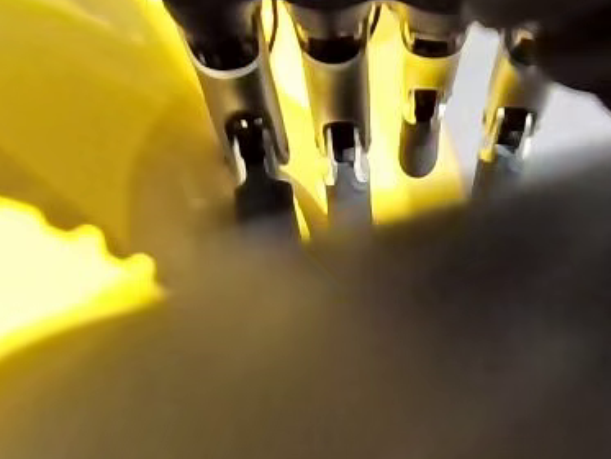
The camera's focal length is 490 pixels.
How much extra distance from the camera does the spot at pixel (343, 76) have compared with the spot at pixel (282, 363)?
About 3.6 centimeters
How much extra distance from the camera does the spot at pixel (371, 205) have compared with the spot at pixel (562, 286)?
About 6.2 centimeters
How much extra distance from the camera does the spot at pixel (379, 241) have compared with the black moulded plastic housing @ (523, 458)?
About 3.2 centimeters
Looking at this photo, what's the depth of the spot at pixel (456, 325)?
About 5.9 centimeters
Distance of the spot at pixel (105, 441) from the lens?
About 7.0 centimeters
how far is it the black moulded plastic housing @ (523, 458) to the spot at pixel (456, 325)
About 1.9 centimeters
